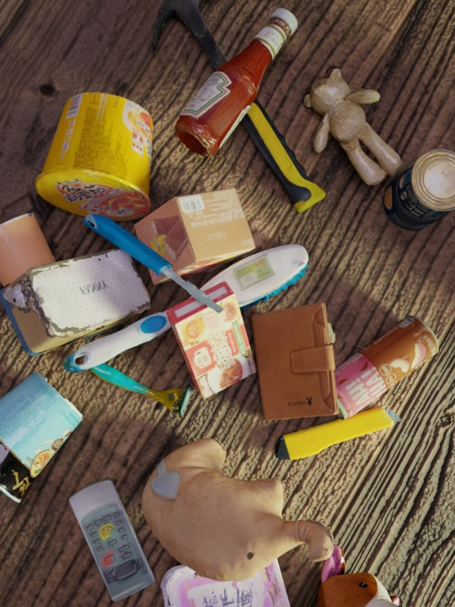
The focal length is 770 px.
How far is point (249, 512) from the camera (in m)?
0.812
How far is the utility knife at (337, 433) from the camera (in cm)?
94.3
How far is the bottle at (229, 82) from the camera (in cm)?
93.2
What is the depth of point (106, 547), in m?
0.903
